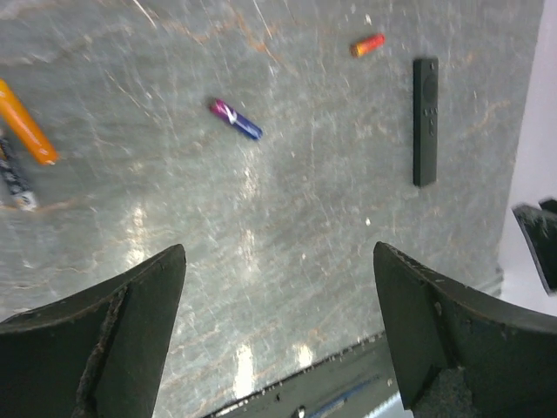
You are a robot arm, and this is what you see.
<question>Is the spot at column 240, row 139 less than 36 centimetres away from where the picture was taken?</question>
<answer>Yes</answer>
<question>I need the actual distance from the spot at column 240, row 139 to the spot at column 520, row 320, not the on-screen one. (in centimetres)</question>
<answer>21.5 centimetres</answer>
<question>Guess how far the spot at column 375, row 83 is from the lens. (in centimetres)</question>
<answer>34.7 centimetres</answer>
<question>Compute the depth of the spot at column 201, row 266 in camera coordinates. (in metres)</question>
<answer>0.254 metres</answer>
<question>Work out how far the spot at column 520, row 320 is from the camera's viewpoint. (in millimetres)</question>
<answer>76 millimetres</answer>
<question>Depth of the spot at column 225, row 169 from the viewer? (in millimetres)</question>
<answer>254 millimetres</answer>
